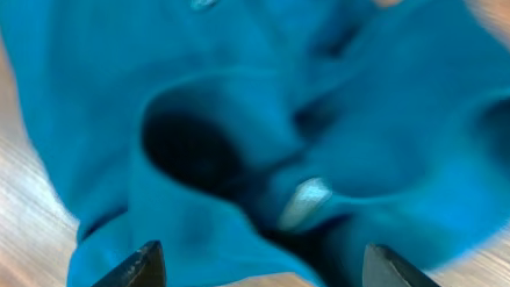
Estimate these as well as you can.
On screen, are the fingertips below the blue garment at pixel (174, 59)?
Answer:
yes
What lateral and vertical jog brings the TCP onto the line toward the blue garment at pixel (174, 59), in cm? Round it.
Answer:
5cm to the left and 2cm up
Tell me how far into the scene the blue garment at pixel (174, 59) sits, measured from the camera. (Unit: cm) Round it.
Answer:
21cm
